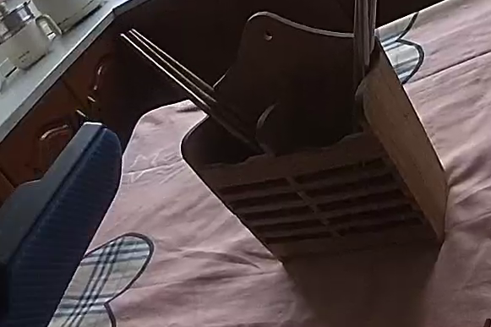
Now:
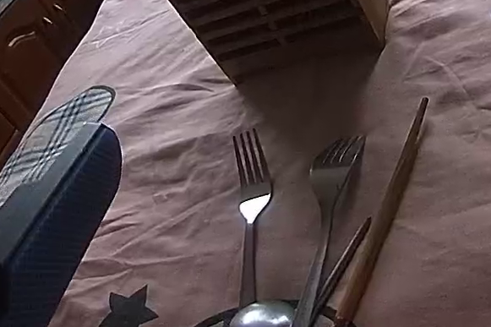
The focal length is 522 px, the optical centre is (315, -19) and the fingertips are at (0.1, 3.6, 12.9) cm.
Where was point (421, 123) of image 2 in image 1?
out of view
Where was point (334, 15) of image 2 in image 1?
[392, 216]
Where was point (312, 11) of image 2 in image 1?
[368, 212]
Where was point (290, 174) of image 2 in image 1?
out of view
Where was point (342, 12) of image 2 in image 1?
[401, 214]
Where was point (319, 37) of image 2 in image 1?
[375, 233]
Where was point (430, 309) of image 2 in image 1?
out of view
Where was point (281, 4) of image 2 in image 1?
[335, 205]
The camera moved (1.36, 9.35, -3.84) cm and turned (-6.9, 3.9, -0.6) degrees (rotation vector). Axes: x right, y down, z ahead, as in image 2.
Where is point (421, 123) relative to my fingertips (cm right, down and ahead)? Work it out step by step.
Match in image 1: out of view, so can't triangulate
Depth ≈ 29.5 cm
Right of the camera ≈ 6.2 cm
Down from the camera ≈ 8.3 cm
Offset = (right, down, depth) - fingertips = (6.2, 8.3, 29.5) - (0.1, 3.6, 12.9) = (6.1, 4.7, 16.6) cm
Between the fingers? no
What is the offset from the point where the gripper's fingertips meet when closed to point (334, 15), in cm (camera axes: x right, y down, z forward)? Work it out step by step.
Match in image 1: (392, 216)
Lens distortion: too large to triangulate
Depth ≈ 37.9 cm
Right of the camera = (x - centre x) · depth / focal length = (334 - 315) · 37.9 / 522 = 1.4 cm
Down from the camera = (y - centre y) · depth / focal length = (15 - (-19)) · 37.9 / 522 = 2.5 cm
Offset = (right, down, depth) - fingertips = (1.4, 2.5, 37.9) - (0.1, 3.6, 12.9) = (1.3, -1.1, 25.0) cm
Between the fingers? no
